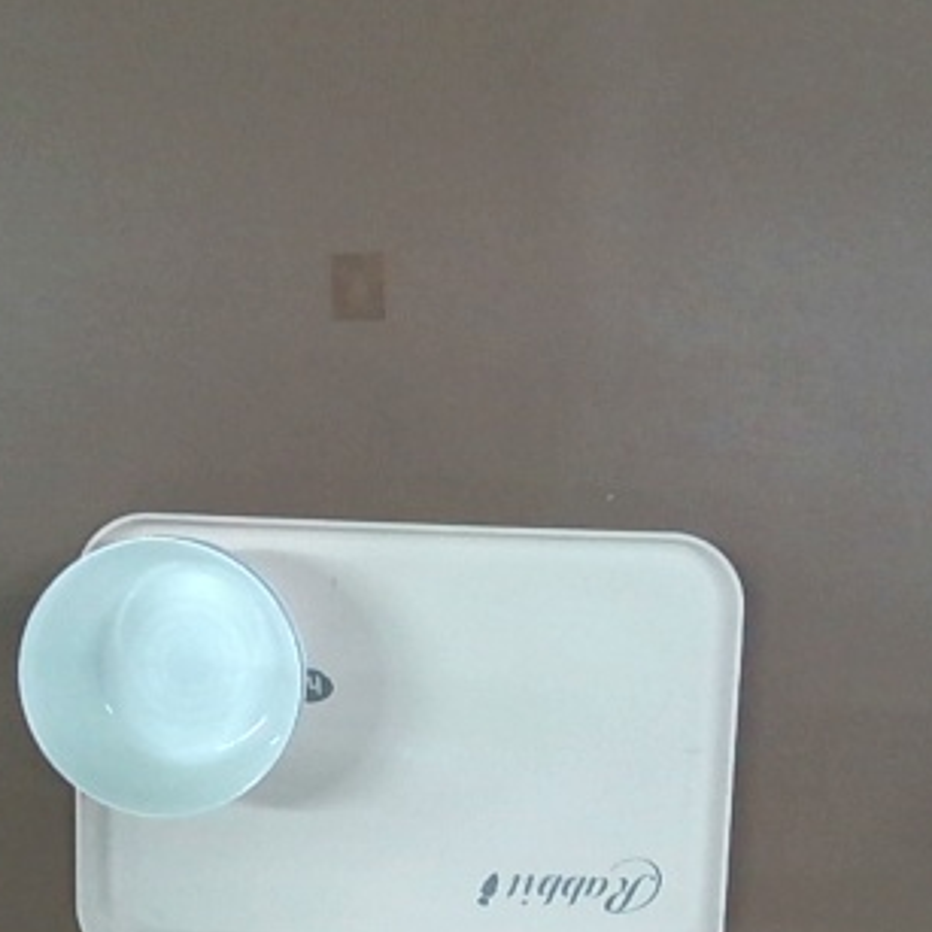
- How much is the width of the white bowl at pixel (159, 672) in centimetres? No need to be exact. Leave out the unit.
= 12
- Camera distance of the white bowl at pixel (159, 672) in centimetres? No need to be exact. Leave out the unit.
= 54
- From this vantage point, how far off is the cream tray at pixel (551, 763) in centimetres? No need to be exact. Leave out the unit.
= 56
